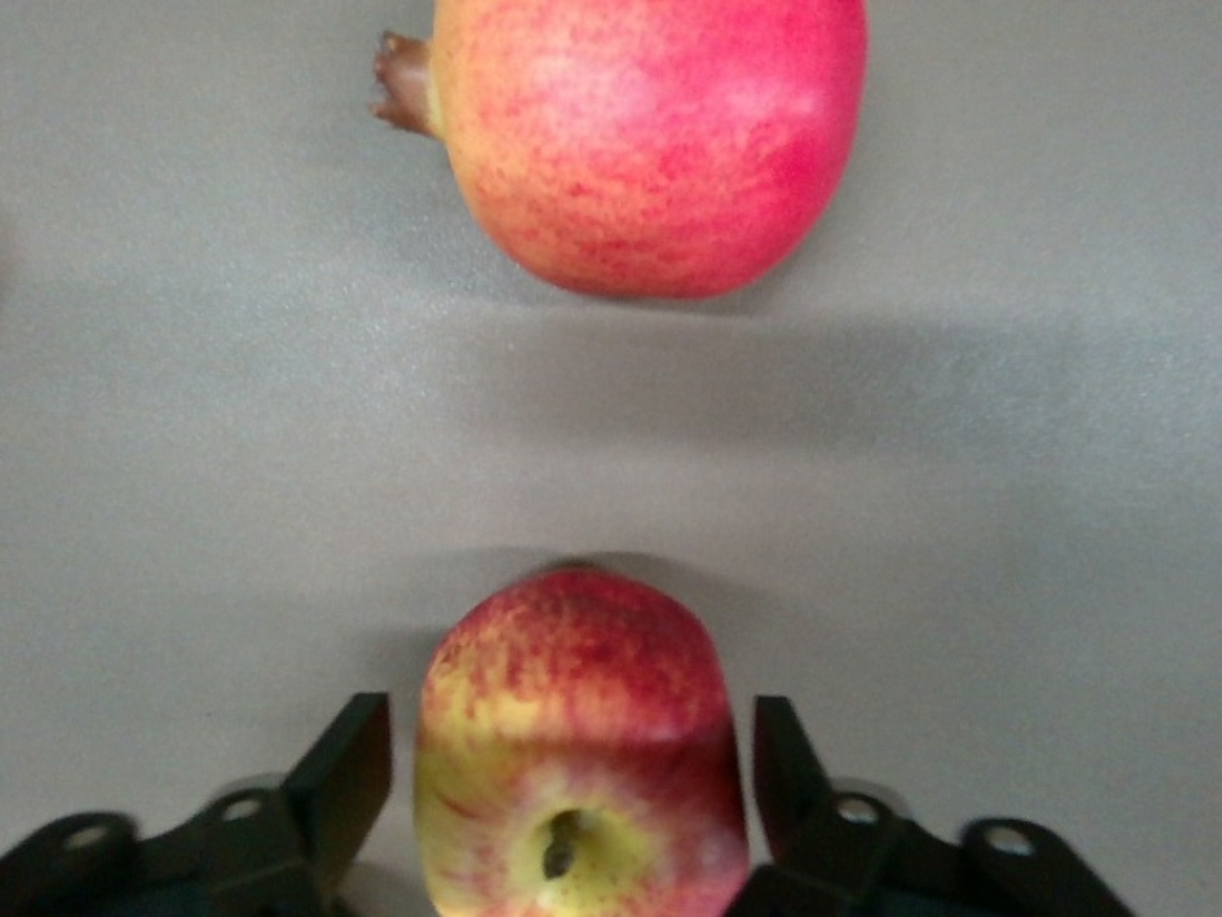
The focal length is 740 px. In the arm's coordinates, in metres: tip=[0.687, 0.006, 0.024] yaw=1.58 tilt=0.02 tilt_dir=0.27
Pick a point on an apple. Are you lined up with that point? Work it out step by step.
Apple: at (579, 791)
Spot straight below the gripper: (570, 746)
Gap right in the picture ≈ 0.004 m
Gap up in the picture ≈ 0.012 m (measured parallel to the ground, though from here the point appears below the landing spot)
Picture right, in the arm's axes = (cos(yaw), sin(yaw)) = (cos(1.58), sin(1.58)) = (-0.009, 1.000)
Picture up, in the arm's axes = (-sin(yaw), cos(yaw)) = (-1.000, -0.009)
Move = gap right * picture right + gap up * picture up = 0.004 * (-0.009, 1.000) + 0.012 * (-1.000, -0.009) = (-0.012, 0.004) m
Goal = tip + move = (0.687, 0.006) + (-0.012, 0.004) = (0.675, 0.010) m
Distance to move = sqrt((-0.012)^2 + 0.004^2) = 0.013 m
Lined up (within 0.02 m)? 0.013 < 0.02, so yes
